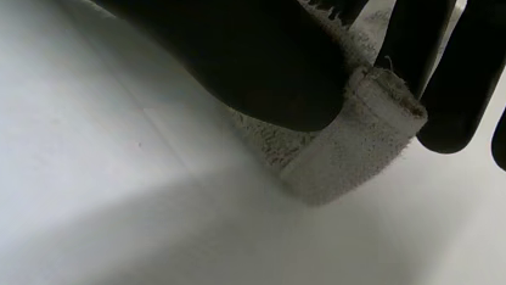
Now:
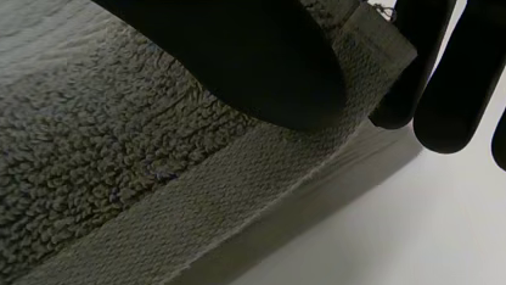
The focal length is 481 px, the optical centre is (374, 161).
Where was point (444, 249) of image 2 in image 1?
out of view
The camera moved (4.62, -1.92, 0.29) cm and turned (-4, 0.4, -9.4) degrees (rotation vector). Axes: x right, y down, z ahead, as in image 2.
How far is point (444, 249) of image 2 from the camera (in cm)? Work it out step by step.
Same point in image 1: out of view, so can't triangulate
Depth by eye ≈ 28.2 cm
